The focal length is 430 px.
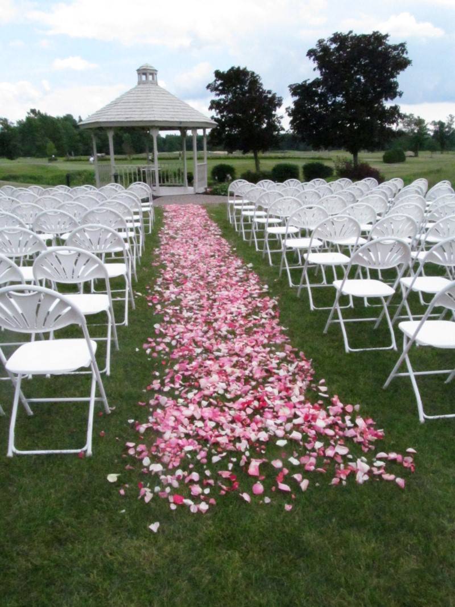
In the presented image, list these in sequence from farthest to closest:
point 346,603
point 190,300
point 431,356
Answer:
point 190,300 > point 431,356 > point 346,603

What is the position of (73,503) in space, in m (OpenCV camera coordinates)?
(-0.84, 1.10, 2.36)

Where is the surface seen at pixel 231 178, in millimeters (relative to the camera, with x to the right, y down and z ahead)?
(225, -6609, 22703)

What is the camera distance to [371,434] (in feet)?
9.51

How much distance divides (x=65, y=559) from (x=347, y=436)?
1.83m

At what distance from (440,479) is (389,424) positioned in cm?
54

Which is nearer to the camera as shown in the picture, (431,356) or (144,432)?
(144,432)

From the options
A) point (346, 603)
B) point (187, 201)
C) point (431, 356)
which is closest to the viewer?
point (346, 603)

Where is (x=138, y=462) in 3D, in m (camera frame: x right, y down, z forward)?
(-0.55, 0.99, 2.68)

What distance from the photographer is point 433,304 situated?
271 cm

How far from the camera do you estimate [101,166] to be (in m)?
17.6

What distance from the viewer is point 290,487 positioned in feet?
8.16

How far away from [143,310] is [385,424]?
10.3 ft

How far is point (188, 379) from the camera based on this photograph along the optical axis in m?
3.63

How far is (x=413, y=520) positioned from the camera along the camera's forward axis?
7.39 ft

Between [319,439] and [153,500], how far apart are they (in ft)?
3.83

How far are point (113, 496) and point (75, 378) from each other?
4.88 ft

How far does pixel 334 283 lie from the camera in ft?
13.9

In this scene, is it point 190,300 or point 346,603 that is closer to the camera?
point 346,603

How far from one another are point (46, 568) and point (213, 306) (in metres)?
3.54

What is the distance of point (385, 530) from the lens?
7.22 feet

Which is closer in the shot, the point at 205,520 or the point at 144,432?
the point at 205,520

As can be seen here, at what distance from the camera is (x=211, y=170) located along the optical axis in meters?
24.0
